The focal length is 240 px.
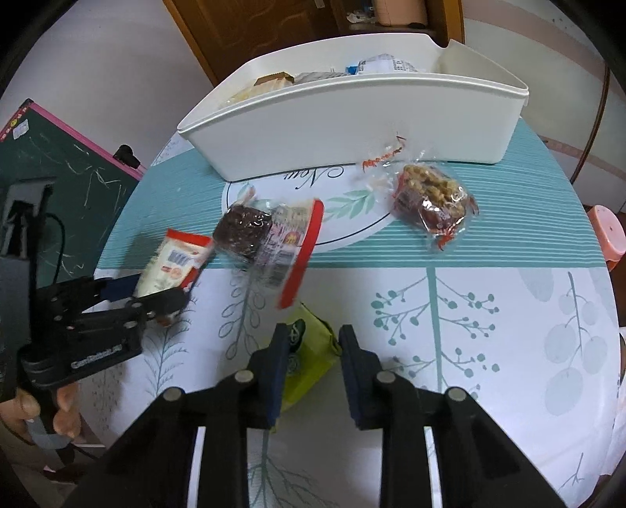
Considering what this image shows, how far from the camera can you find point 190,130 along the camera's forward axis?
0.163 meters

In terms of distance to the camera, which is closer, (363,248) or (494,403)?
(494,403)

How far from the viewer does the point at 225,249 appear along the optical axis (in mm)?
177

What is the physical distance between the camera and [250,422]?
6.4 centimetres

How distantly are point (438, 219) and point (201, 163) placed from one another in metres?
0.308

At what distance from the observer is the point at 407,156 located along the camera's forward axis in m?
0.178

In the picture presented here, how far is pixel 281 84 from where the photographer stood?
0.195 meters

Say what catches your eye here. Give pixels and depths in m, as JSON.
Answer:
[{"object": "green snack pack", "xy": [309, 352], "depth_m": 0.116}]

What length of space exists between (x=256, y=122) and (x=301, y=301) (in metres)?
0.143

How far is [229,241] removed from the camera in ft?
0.568

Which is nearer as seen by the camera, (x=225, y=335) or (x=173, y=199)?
(x=225, y=335)

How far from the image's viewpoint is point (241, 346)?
152mm

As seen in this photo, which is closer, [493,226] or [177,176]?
[493,226]

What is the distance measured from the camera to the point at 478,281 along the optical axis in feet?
0.415

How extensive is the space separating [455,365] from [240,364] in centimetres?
13.4

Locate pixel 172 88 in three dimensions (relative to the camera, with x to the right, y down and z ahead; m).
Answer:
(-0.746, -0.960, 0.825)

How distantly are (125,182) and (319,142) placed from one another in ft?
2.203

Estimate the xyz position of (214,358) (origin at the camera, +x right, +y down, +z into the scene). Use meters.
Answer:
(-0.071, 0.064, 0.153)
